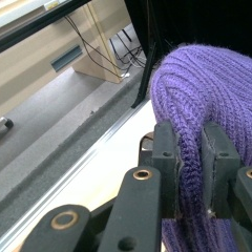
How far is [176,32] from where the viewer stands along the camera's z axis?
157.6 cm

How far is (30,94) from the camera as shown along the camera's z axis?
1314 millimetres

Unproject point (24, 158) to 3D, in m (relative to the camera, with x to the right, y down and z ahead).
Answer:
(-0.586, 0.189, 1.451)

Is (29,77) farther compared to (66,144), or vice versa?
(66,144)

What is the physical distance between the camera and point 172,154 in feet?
0.254

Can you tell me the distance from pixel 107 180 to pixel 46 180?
3.100 ft

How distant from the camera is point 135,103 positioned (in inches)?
57.89

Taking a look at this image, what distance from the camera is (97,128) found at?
1.426m

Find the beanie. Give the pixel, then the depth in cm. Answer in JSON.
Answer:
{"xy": [234, 100], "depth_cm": 11.9}

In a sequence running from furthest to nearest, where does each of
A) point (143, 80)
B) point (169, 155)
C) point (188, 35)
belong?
point (188, 35), point (143, 80), point (169, 155)

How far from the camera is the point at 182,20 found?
1.487m

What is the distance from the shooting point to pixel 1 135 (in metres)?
1.681

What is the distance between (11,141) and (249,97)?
1.688 meters

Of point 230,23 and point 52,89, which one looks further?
point 52,89

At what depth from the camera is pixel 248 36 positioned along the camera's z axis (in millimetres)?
1235

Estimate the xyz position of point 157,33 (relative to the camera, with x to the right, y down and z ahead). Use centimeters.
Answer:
(18.3, -54.2, 131.5)

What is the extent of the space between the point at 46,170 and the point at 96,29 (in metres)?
0.884

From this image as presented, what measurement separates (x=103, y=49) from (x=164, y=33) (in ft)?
1.386
